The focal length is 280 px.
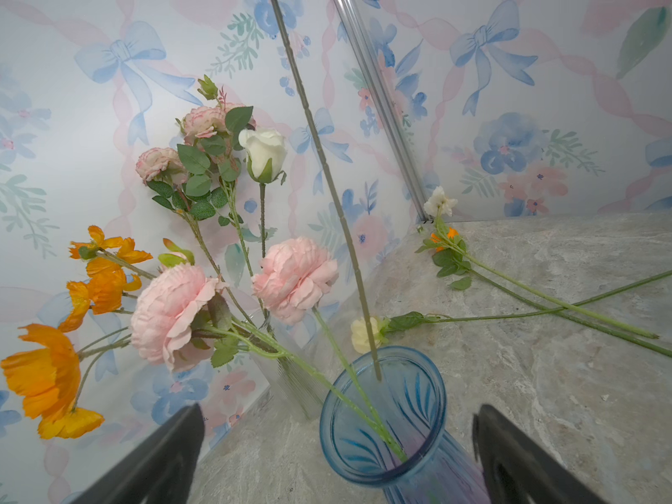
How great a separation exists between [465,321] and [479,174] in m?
0.43

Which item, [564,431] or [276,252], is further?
[564,431]

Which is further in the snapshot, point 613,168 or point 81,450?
point 613,168

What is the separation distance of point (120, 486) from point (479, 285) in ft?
1.98

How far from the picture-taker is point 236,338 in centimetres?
23.8

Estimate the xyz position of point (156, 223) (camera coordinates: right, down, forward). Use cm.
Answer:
(-34.4, -5.1, 54.4)

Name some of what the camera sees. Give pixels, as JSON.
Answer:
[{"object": "clear ribbed glass", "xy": [289, 383]}]

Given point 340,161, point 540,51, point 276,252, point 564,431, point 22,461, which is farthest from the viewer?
point 340,161

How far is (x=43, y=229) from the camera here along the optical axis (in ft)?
1.50

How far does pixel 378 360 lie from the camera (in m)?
0.25

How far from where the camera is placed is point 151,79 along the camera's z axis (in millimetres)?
535

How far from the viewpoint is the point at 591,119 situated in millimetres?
542

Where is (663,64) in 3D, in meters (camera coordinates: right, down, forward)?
(0.513, -0.275, 0.447)

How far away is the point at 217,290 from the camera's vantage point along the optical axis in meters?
0.23

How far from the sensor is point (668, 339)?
1.113 feet

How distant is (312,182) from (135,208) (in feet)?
1.25

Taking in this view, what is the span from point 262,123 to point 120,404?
1.959 ft

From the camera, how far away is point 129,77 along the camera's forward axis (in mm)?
517
